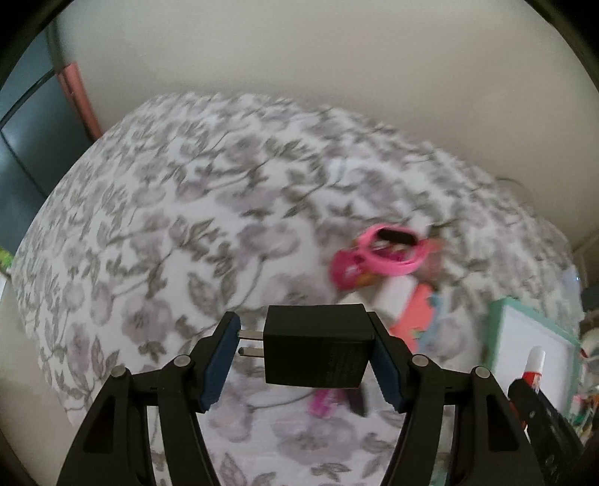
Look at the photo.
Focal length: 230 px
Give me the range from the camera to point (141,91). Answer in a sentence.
Point (141,91) sits about 52.3 cm away.
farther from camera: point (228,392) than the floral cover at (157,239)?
no
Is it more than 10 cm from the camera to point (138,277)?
yes
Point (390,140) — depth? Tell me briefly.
33.8 cm.
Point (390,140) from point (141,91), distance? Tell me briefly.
~85.4 cm
